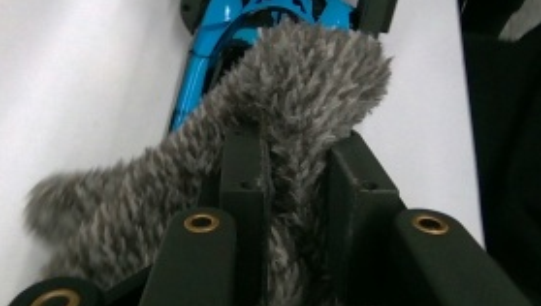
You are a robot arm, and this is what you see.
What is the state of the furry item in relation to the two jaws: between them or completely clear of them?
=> Between the jaws
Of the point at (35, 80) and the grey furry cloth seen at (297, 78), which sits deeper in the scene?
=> the point at (35, 80)
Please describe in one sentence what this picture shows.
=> A dark gripper is positioned around a grey furry item above a white surface, with a bright blue object partly visible behind it.
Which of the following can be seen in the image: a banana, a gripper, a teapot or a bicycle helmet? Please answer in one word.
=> Gripper
